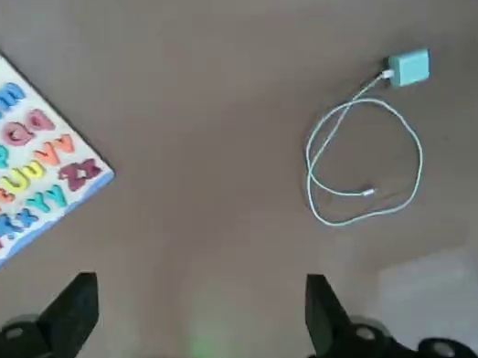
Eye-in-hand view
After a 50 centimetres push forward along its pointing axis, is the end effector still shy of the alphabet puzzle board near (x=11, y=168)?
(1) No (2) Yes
(1) No
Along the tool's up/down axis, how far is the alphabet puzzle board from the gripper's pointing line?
Up by 0.3 centimetres
